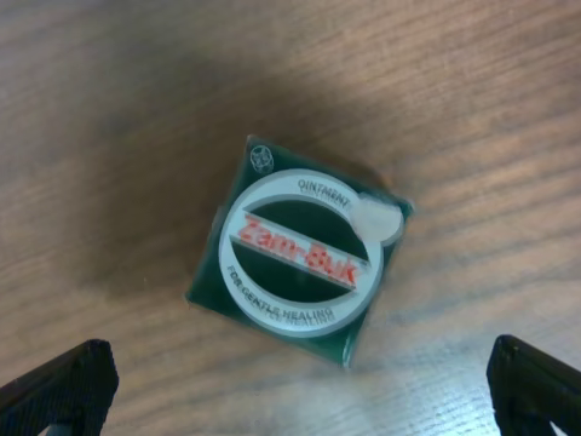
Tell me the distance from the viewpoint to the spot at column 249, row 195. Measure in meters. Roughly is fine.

Roughly 0.14 m from the viewpoint.

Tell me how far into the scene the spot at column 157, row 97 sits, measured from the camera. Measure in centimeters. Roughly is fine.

Depth: 17 cm.

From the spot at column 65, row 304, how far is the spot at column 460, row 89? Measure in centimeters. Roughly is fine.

Somewhere around 19 cm.

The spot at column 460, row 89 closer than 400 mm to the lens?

Yes

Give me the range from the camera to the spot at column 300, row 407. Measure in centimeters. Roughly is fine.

Roughly 16 cm from the viewpoint.

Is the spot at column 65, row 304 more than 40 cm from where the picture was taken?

No

